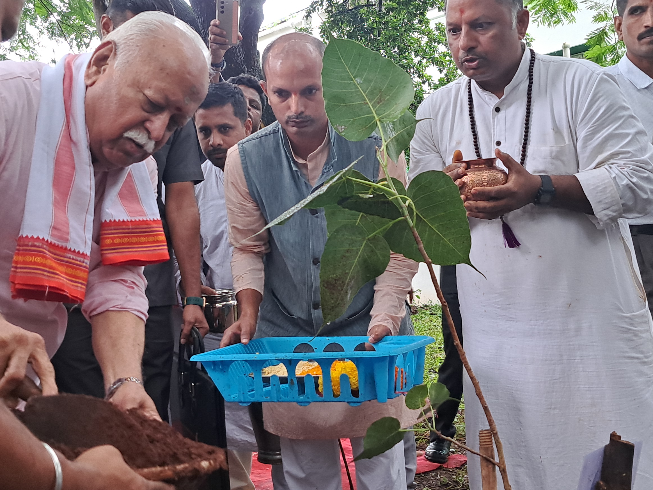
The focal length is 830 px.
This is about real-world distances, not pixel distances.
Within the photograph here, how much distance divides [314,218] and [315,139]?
0.29 meters

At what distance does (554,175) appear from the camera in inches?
85.3

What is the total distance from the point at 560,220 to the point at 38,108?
1.34 metres

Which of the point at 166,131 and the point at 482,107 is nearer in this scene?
the point at 166,131

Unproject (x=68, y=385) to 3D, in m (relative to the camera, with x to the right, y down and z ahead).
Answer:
(-0.84, 0.46, 2.70)

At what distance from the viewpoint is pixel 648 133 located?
8.38 ft

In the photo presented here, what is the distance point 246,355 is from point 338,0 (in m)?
8.95

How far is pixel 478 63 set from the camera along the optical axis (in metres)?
2.31

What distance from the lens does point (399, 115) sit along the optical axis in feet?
4.62

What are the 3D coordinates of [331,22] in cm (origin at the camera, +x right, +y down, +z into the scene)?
(6, -281, 1049)

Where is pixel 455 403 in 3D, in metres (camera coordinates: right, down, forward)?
(0.67, 0.83, 4.31)

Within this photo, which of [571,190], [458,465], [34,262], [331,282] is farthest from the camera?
[458,465]

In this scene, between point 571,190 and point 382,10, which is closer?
point 571,190

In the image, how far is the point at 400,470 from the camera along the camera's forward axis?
2692 mm

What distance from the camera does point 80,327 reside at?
8.86 feet

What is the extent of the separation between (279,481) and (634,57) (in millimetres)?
2171

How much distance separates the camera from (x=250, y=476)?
4.20 m

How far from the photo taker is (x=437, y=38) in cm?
1121

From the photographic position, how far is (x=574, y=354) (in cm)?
212

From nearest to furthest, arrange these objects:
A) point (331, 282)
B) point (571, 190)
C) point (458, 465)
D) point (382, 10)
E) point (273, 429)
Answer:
point (331, 282) → point (571, 190) → point (273, 429) → point (458, 465) → point (382, 10)

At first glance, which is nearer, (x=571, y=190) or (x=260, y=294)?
(x=571, y=190)

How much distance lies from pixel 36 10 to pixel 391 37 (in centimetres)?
436

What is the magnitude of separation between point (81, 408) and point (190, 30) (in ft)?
3.99
